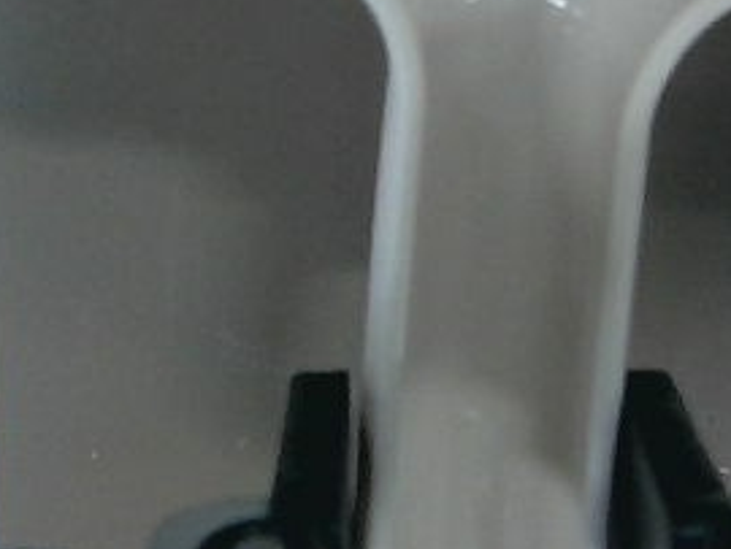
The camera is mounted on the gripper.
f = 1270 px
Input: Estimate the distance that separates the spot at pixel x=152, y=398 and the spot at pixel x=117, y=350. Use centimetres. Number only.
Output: 1
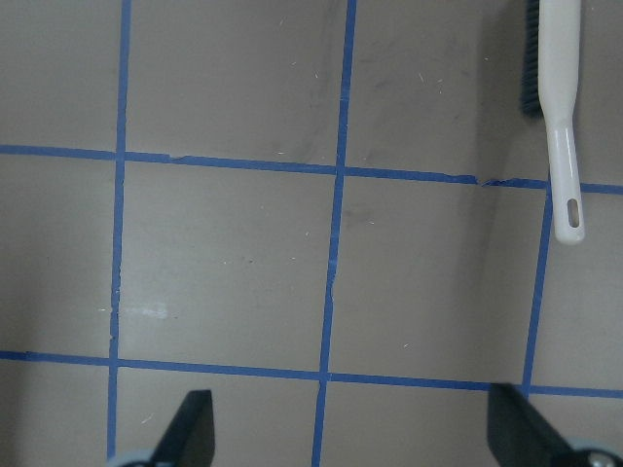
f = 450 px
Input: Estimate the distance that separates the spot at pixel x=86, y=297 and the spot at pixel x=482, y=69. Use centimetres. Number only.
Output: 51
